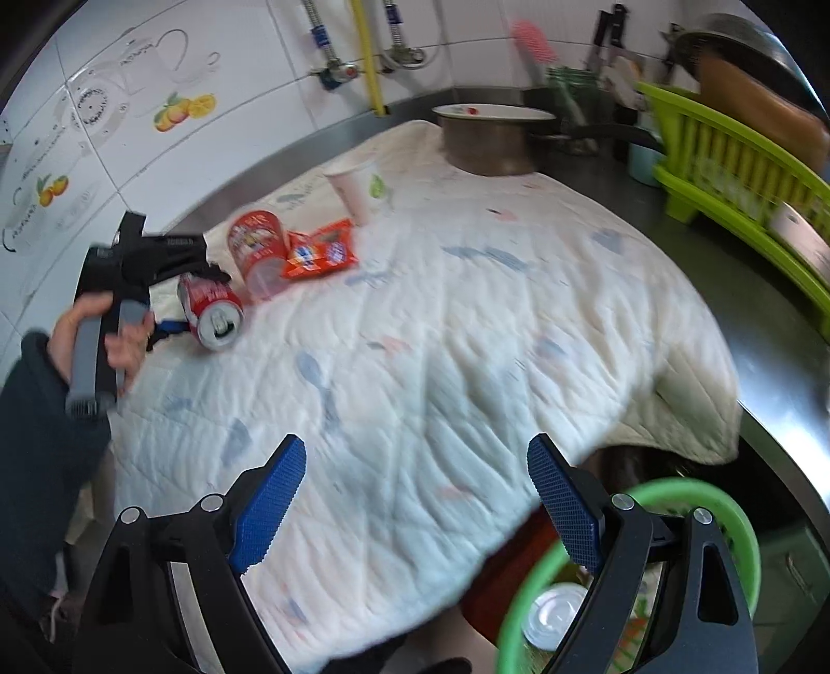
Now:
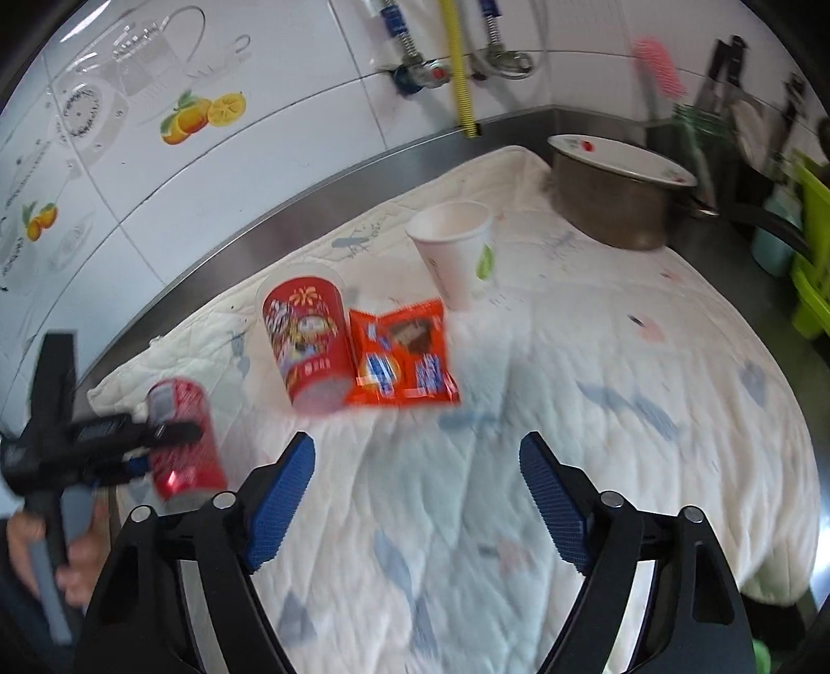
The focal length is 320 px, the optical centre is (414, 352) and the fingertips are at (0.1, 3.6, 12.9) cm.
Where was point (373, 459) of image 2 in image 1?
[300, 312]
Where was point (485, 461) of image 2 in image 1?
[375, 296]
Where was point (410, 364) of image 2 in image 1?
[324, 248]
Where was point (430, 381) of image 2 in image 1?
[337, 255]
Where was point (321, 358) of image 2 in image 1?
[266, 249]
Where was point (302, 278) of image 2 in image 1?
[254, 211]
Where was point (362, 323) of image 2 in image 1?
[295, 235]
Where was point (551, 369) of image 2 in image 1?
[423, 242]
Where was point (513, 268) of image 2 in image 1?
[405, 197]
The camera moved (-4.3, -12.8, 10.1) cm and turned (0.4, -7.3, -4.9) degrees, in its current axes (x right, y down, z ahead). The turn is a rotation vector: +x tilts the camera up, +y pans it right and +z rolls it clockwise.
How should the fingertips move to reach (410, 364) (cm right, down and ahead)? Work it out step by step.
In image 1: (324, 248)
Lens distortion: too large to triangulate
Depth by eye ≈ 23.9 cm
Right of the camera = (x - centre x) × depth / focal length = (410 - 414) × 23.9 / 320 = -0.3 cm
Down from the camera = (y - centre y) × depth / focal length = (364 - 352) × 23.9 / 320 = 0.9 cm
From the fingertips = (right, down, depth) - fingertips = (-0.3, 0.9, 23.9) - (0.1, 3.6, 12.9) = (-0.4, -2.7, 11.0) cm
If I closed now, would that point be between the fingertips? no
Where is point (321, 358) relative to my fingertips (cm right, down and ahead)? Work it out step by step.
In image 1: (266, 249)
Lens distortion: too large to triangulate
Depth by eye ≈ 22.9 cm
Right of the camera = (x - centre x) × depth / focal length = (321 - 414) × 22.9 / 320 = -6.7 cm
Down from the camera = (y - centre y) × depth / focal length = (358 - 352) × 22.9 / 320 = 0.4 cm
From the fingertips = (right, down, depth) - fingertips = (-6.7, 0.4, 22.9) - (0.1, 3.6, 12.9) = (-6.8, -3.2, 10.0) cm
If I closed now, would that point be between the fingertips? no
